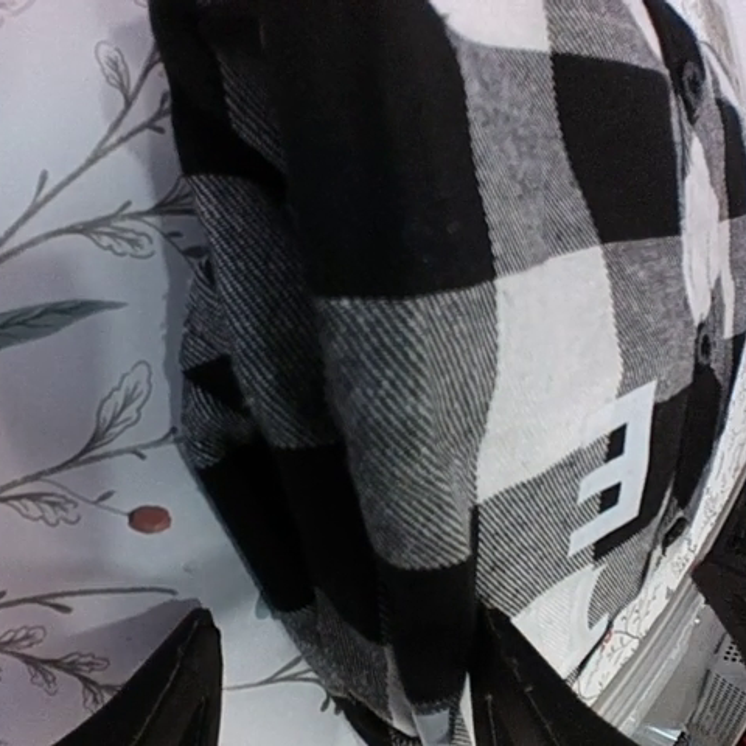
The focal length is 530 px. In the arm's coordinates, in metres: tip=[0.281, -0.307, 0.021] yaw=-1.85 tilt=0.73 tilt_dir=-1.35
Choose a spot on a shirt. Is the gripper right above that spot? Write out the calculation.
Shirt: pixel (474, 311)
Spot straight below the gripper: (346, 634)
Error right in the picture: about -0.001 m
Error up in the picture: about 0.062 m
Picture right, in the arm's axes = (cos(yaw), sin(yaw)) = (cos(-1.85), sin(-1.85)) = (-0.276, -0.961)
Picture up, in the arm's axes = (-sin(yaw), cos(yaw)) = (0.961, -0.276)
Move = error right * picture right + error up * picture up = -0.001 * (-0.276, -0.961) + 0.062 * (0.961, -0.276) = (0.060, -0.016) m
New position = tip + move = (0.281, -0.307) + (0.060, -0.016) = (0.341, -0.323) m
Length of the move = sqrt(0.060^2 + (-0.016)^2) = 0.062 m
Lined up (within 0.02 m)? 0.062 >= 0.02, so no
